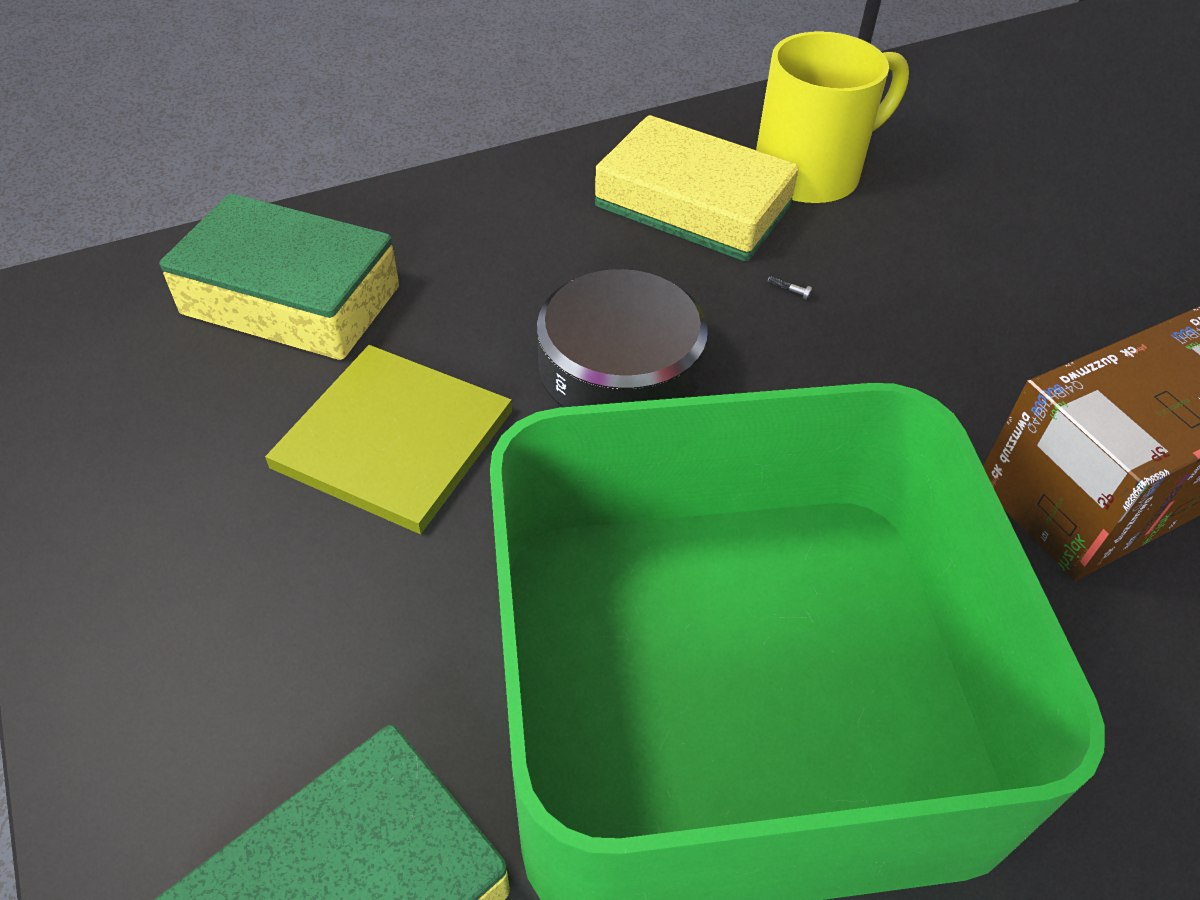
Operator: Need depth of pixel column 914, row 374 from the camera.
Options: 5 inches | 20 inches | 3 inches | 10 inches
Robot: 20 inches
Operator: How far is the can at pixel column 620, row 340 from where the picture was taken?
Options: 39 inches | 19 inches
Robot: 19 inches
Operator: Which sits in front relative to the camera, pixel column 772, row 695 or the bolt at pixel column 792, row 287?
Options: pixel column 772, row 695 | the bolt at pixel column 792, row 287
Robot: pixel column 772, row 695
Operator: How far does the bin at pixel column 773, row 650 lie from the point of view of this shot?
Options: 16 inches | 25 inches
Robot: 16 inches
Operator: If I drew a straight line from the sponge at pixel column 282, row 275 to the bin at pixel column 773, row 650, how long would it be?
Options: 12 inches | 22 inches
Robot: 12 inches
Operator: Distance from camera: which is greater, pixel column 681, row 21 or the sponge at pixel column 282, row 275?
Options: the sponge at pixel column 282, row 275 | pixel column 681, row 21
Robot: pixel column 681, row 21
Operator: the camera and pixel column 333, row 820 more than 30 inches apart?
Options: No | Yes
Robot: No
